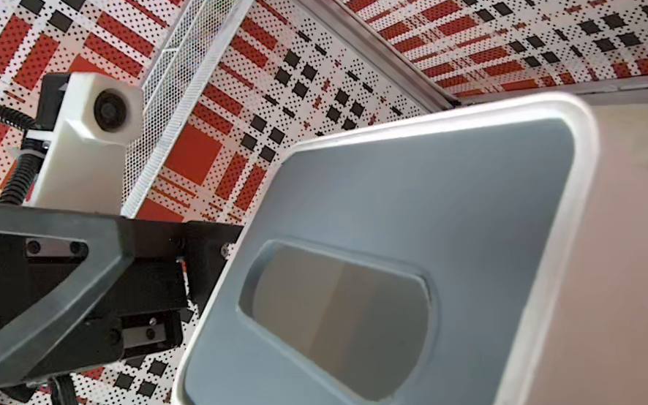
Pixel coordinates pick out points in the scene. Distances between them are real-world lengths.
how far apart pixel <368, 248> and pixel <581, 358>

Looks like 6.3 cm.

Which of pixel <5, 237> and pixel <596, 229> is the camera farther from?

I think pixel <5, 237>.

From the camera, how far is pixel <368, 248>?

Approximately 14.0 cm.

